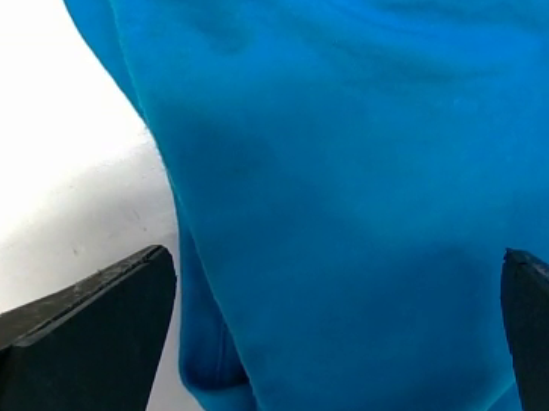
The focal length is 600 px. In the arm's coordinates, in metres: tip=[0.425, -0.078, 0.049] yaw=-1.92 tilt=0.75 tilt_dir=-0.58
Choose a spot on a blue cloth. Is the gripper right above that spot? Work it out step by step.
Blue cloth: pixel (409, 53)
Spot straight below the gripper: (325, 248)
Offset right in the picture: about 0.023 m
Offset up in the picture: about 0.053 m
Picture right, in the arm's axes = (cos(yaw), sin(yaw)) = (cos(-1.92), sin(-1.92)) = (-0.342, -0.940)
Picture up, in the arm's axes = (-sin(yaw), cos(yaw)) = (0.940, -0.342)
Move = offset right * picture right + offset up * picture up = 0.023 * (-0.342, -0.940) + 0.053 * (0.940, -0.342) = (0.042, -0.040) m
New position = tip + move = (0.425, -0.078) + (0.042, -0.040) = (0.467, -0.118) m
Distance to move = sqrt(0.042^2 + (-0.040)^2) = 0.058 m
Lined up (within 0.02 m)? 0.058 >= 0.02, so no
